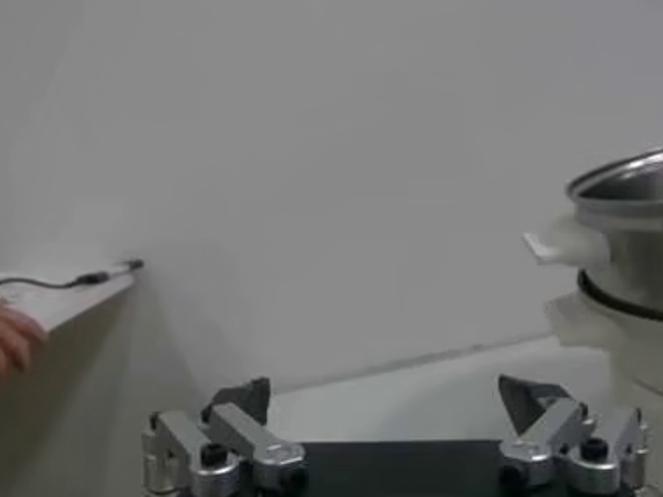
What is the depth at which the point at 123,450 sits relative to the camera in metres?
0.858

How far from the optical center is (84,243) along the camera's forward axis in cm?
80.2

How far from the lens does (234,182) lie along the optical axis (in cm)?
75.2

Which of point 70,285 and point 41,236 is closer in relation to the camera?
point 70,285

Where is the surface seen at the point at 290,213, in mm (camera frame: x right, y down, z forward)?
(-52, -45, 749)

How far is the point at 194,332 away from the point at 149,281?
0.305 ft

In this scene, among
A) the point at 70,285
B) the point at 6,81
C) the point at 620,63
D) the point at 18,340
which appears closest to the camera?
the point at 18,340

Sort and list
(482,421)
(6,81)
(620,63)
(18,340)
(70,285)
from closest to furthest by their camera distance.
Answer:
(18,340) < (482,421) < (620,63) < (70,285) < (6,81)

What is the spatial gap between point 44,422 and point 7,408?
0.198 feet

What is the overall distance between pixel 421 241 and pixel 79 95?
0.482 m

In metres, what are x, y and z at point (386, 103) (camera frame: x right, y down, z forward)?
(0.067, -0.176, 0.701)

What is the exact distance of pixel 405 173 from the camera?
0.715 meters

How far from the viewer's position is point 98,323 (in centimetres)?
82.3

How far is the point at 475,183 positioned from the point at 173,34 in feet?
1.372

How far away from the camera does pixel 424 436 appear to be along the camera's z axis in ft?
1.865

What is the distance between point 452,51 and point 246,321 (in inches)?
17.13

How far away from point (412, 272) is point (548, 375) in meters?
0.208

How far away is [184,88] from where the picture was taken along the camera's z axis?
737 mm

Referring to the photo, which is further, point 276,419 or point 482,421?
point 276,419

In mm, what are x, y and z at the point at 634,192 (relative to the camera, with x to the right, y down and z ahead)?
(261, -48, 485)

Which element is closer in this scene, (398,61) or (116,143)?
(398,61)

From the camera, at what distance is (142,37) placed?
2.402 feet

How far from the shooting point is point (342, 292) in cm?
75.9
